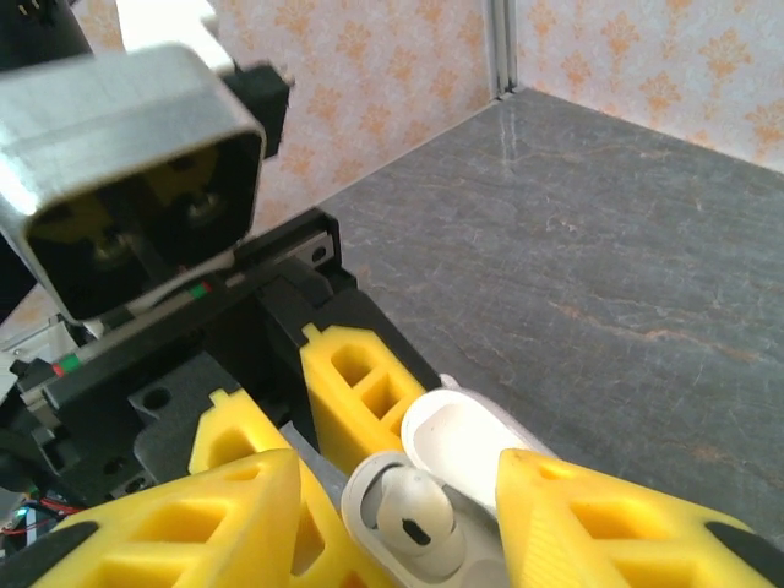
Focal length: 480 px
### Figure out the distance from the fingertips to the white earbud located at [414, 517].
About 0.013 metres.

